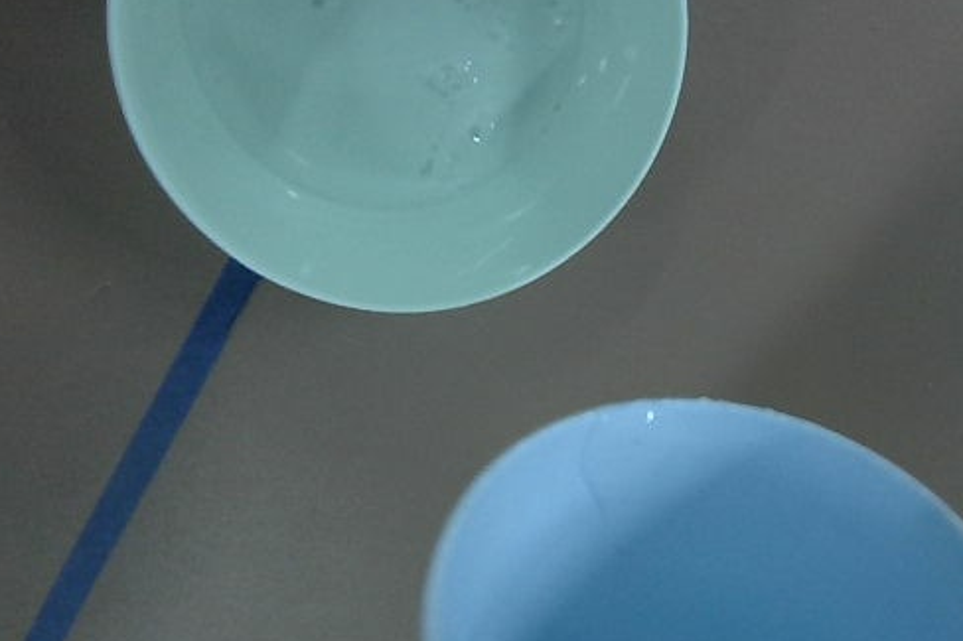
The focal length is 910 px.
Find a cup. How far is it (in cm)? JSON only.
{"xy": [399, 46], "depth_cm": 22.8}
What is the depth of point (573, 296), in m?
0.28
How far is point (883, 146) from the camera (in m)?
0.30
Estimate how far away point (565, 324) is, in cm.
28.6
